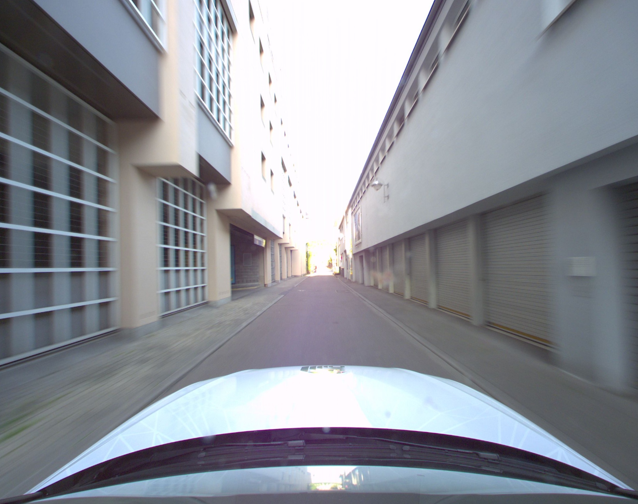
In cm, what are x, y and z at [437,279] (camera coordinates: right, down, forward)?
(382, 89, 863)

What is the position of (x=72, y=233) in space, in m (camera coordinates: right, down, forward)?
(-4.23, -0.30, 4.65)

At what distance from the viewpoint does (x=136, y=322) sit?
566 cm

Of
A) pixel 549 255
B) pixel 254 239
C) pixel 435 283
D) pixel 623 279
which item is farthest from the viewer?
pixel 254 239

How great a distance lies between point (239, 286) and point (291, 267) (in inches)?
638

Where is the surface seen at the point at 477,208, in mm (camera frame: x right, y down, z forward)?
(3501, -933, 5991)

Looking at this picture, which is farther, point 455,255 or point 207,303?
point 207,303

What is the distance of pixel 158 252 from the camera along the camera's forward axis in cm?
649

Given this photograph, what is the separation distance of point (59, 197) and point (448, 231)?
9.06 metres

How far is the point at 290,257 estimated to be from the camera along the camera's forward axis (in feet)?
114

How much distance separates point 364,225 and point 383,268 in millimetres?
3250

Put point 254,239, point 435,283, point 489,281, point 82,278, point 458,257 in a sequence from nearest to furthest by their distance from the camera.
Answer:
point 82,278, point 489,281, point 458,257, point 435,283, point 254,239

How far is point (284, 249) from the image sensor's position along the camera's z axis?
96.4 ft

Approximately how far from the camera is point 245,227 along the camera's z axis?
47.7ft

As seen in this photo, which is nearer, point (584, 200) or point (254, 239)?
point (584, 200)

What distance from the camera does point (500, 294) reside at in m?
5.80

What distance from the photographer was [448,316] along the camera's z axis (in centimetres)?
729

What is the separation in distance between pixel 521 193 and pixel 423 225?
359 centimetres

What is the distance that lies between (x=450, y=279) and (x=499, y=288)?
6.91ft

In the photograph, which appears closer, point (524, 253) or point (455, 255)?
point (524, 253)

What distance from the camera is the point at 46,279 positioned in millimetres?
4241

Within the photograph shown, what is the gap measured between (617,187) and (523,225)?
6.41 feet

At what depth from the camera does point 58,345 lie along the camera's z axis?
427 cm
